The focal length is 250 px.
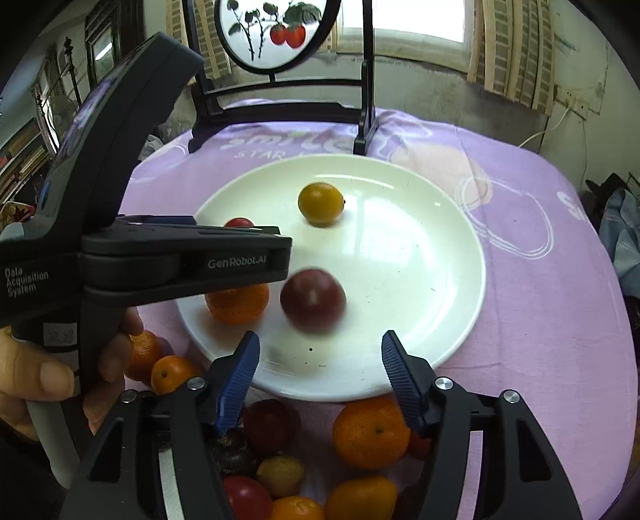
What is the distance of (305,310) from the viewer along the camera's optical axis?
147 millimetres

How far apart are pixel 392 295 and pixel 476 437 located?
127mm

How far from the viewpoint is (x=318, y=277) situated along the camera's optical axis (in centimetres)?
15.3

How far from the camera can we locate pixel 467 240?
0.184 meters

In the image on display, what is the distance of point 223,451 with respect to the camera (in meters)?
0.099

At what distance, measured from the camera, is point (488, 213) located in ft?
0.772

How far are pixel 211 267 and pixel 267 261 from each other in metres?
0.027

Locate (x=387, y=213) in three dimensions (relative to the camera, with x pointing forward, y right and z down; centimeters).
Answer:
(23.7, 6.6, -5.9)

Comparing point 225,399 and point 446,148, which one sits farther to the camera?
point 446,148

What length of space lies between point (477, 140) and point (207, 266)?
495 mm

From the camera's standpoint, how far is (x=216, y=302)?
0.147 meters

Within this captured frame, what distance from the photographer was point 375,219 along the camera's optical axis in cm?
23.4

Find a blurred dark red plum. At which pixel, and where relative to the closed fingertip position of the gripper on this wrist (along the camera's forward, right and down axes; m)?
[313,301], offset (0.017, -0.006, -0.019)

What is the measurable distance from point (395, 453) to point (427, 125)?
506 mm

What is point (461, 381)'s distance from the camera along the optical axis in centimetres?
14.1

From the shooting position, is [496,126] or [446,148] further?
[496,126]

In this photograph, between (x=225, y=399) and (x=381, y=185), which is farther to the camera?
(x=381, y=185)

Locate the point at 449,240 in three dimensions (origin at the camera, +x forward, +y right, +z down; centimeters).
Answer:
(20.0, 11.5, -2.9)
